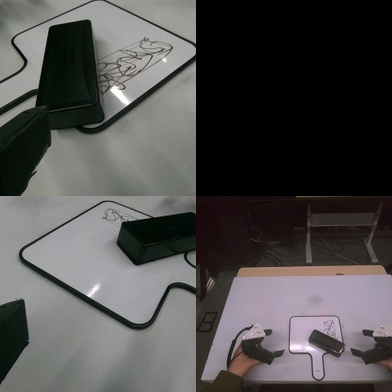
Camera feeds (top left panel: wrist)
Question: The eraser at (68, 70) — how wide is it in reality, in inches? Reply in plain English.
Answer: Edge to edge, the eraser at (68, 70) spans 1.9in.

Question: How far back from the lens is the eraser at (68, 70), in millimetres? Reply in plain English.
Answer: The estimated depth of the eraser at (68, 70) from the camera is 154mm.

